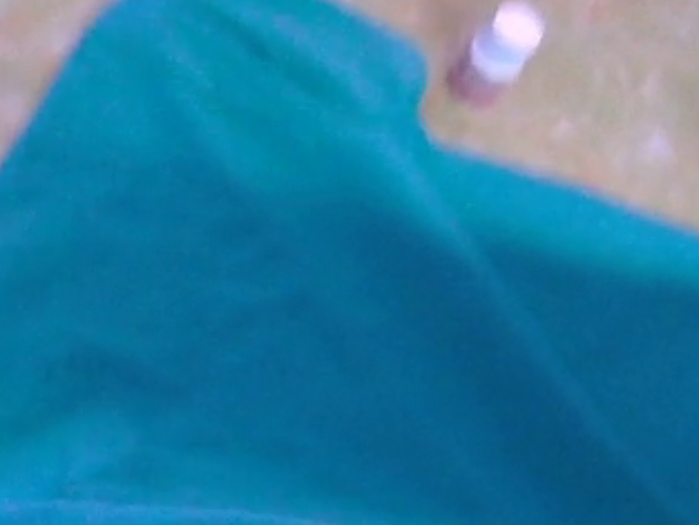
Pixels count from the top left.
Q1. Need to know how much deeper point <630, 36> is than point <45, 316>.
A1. Approximately 0.184 m.

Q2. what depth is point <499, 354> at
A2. Approximately 0.418 m.

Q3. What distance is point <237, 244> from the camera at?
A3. Approximately 0.401 m.

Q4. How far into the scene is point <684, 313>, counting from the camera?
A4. Approximately 0.470 m.

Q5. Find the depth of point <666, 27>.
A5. Approximately 0.553 m.

